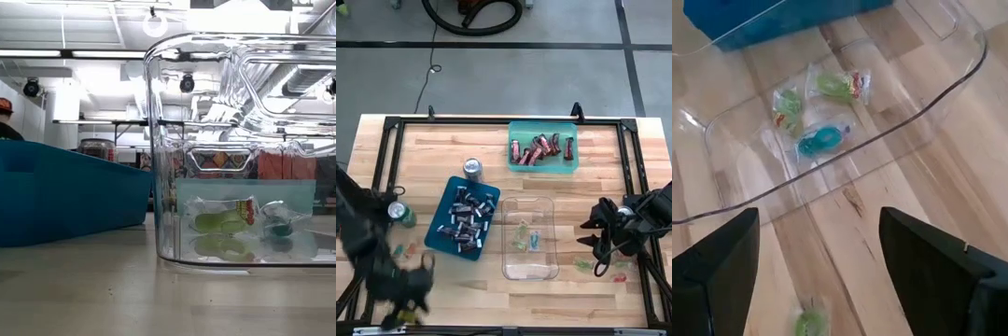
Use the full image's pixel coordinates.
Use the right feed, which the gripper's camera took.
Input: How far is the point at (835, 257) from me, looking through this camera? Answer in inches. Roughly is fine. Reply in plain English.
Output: It's about 11 inches away.
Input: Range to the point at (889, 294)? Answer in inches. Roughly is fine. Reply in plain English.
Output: About 10 inches from the camera.
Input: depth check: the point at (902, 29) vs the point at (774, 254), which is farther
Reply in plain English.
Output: The point at (902, 29) is further away.
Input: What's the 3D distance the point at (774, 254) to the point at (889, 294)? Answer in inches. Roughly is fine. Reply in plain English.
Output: It comes to 4 inches.
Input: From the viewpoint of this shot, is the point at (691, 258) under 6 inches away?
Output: Yes
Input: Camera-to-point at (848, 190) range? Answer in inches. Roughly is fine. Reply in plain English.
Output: Approximately 11 inches.
